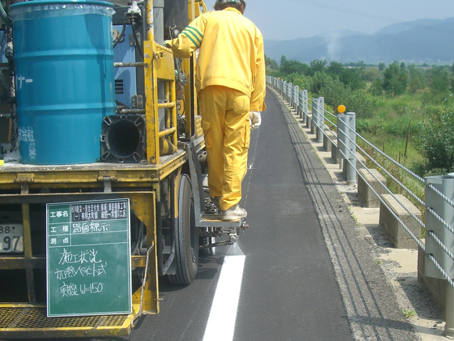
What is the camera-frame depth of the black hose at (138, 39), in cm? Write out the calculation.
Edges: (134, 23), (141, 58)
Actual span across the line of sight ≈ 29.3 cm
Apparent span = √((141 − 134)² + (58 − 23)²) = 36 px
Focal length ≈ 610 px
Depth = focal length × actual span ÷ apparent span = 610 × 29.3 ÷ 36 = 496.5 cm
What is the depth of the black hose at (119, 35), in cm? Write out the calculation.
Edges: (124, 22), (114, 48)
Actual span across the line of sight ≈ 23.3 cm
Apparent span = √((124 − 114)² + (48 − 22)²) = 28 px
Depth = focal length × actual span ÷ apparent span = 610 × 23.3 ÷ 28 = 507.6 cm
